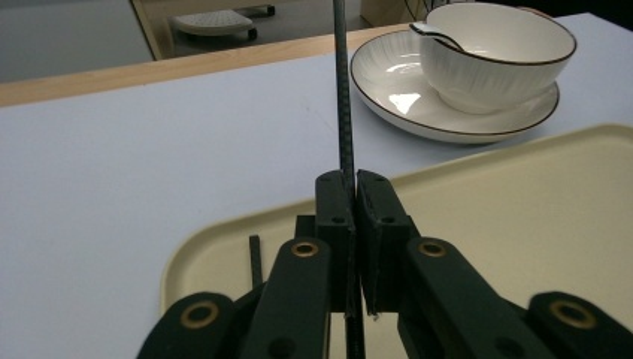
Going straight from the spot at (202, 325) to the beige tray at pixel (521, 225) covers 8.7 inches.
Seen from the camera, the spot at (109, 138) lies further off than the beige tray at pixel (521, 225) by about 2.7 inches.
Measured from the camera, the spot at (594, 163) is 9.9 inches away.
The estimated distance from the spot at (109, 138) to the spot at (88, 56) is 46.7 inches.
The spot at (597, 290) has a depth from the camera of 7.2 inches.
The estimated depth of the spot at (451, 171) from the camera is 9.4 inches.
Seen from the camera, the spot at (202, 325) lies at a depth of 2.2 inches.
